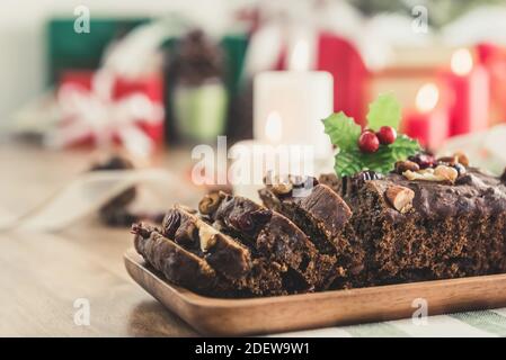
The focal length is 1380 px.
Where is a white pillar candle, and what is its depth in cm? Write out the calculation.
Position in the image: (293, 108)
Edges: (259, 73), (330, 153)
Apparent size = √((330 - 259)² + (153 - 73)²) = 107 px
Real size ≈ 8.3 cm
Distance = focal length · real size / apparent size = 1380 · 8.3 / 107 = 107.0 cm
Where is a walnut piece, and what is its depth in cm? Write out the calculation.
Position in the image: (433, 174)
Edges: (404, 174), (458, 173)
Apparent size = √((458 - 404)² + (174 - 173)²) = 54 px
Real size ≈ 3.2 cm
Distance = focal length · real size / apparent size = 1380 · 3.2 / 54 = 81.8 cm
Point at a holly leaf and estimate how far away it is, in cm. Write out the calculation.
Position in the image: (375, 159)
Edges: (335, 168), (419, 146)
Apparent size = √((419 - 335)² + (168 - 146)²) = 87 px
Real size ≈ 5.2 cm
Distance = focal length · real size / apparent size = 1380 · 5.2 / 87 = 82.5 cm
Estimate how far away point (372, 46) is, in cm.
176.9
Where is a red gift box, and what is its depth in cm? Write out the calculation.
Position in the image: (121, 93)
Edges: (60, 75), (162, 118)
Apparent size = √((162 - 60)² + (118 - 75)²) = 111 px
Real size ≈ 13.9 cm
Distance = focal length · real size / apparent size = 1380 · 13.9 / 111 = 172.8 cm
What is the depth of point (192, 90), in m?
1.780
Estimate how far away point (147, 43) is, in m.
1.779
